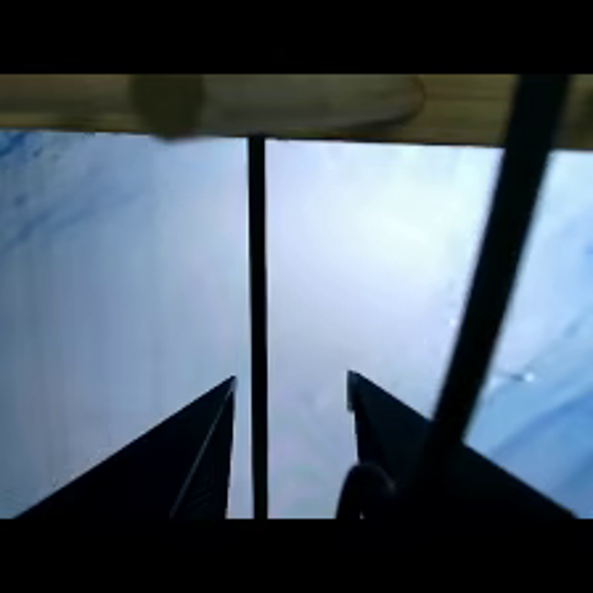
what is distance of the point at <170, 223> to the camera Answer: 18.3 centimetres
If you measured from the camera, would the point at <41, 321> or the point at <289, 266> be closer? Answer: the point at <289, 266>
hey which is further back, the point at <589, 483> or the point at <19, 316> Answer: the point at <19, 316>
Say how far the point at <41, 321> is from the point at <289, 266>. Answer: 9.4 centimetres
How far is the point at <292, 303> from me, looking through this camera? Answer: 17.6 centimetres
